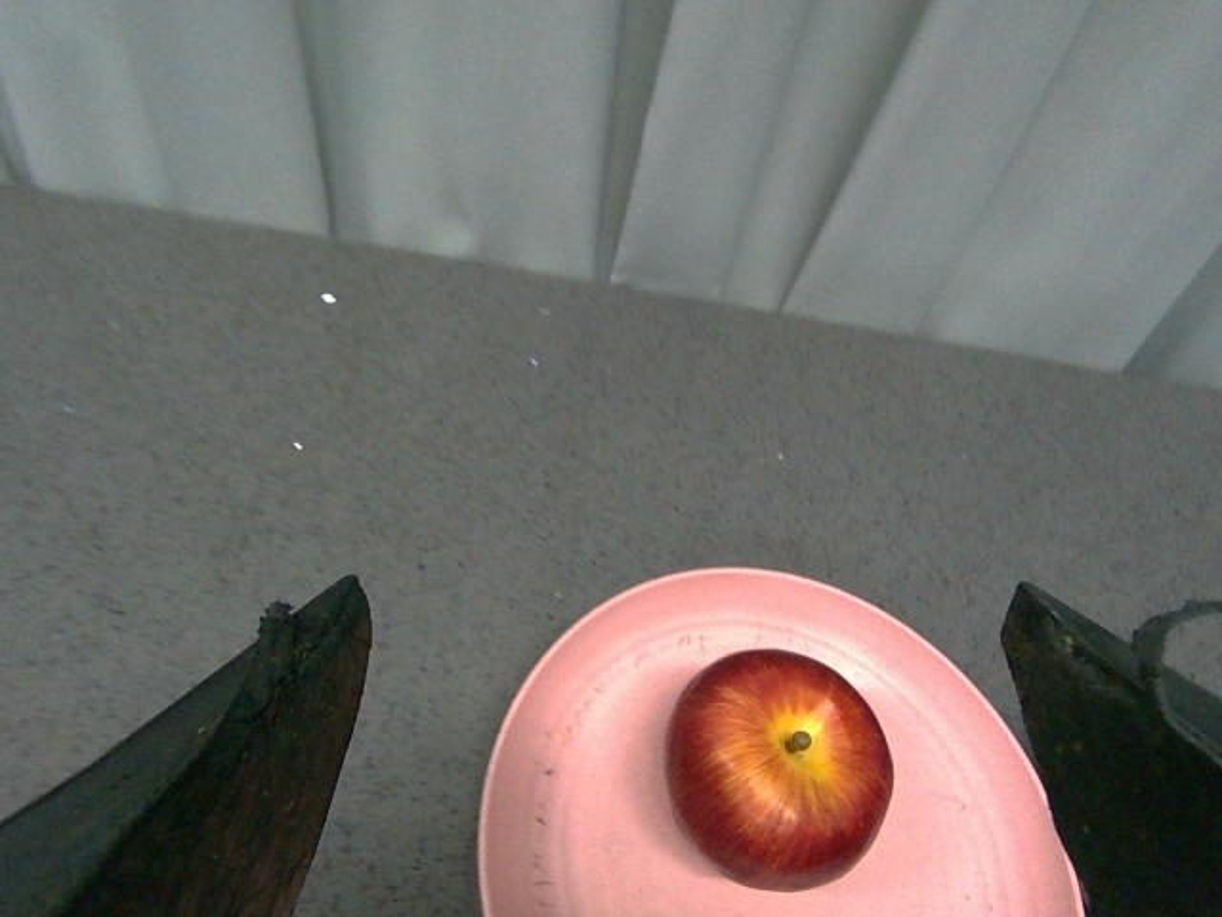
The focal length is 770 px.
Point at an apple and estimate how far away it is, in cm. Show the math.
Pixel: (778, 755)
Edge pixels: (665, 769), (892, 769)
Size in pixels = 892 - 665 = 227 px
Actual size ≈ 7.8 cm
Depth = focal length × actual size / size in pixels = 770 × 7.8 / 227 = 26.5 cm
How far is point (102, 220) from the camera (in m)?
0.51
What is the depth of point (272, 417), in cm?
41.8
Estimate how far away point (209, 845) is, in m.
0.07
